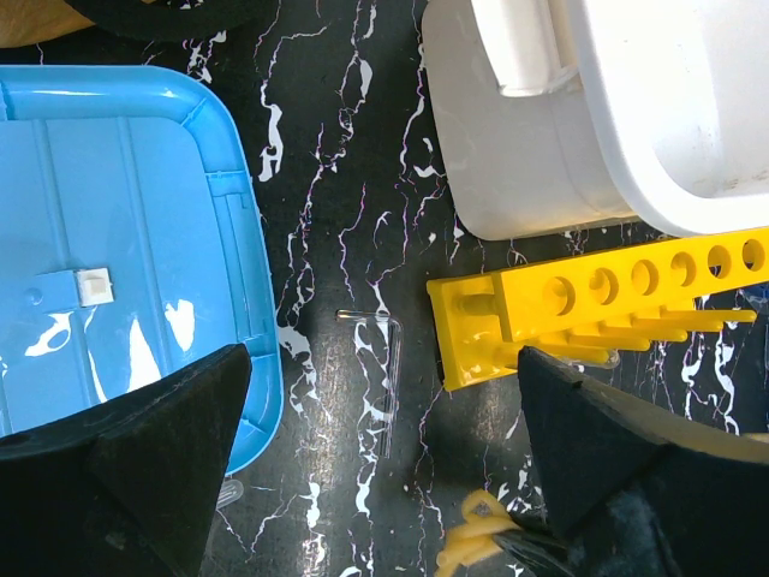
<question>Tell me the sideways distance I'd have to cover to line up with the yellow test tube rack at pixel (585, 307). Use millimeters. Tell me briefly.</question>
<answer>Around 115mm to the right.</answer>
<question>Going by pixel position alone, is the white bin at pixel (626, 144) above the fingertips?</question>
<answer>Yes.</answer>
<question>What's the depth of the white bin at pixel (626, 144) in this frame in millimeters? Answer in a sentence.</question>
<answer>The camera is 168mm from the white bin.</answer>
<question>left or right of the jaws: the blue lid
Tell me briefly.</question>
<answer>Left, as far as I can tell.</answer>
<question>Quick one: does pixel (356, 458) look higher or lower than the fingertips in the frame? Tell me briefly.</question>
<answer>In the frame, pixel (356, 458) appears lower than the fingertips.</answer>
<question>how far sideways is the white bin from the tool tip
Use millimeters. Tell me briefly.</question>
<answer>Roughly 88mm to the right.</answer>
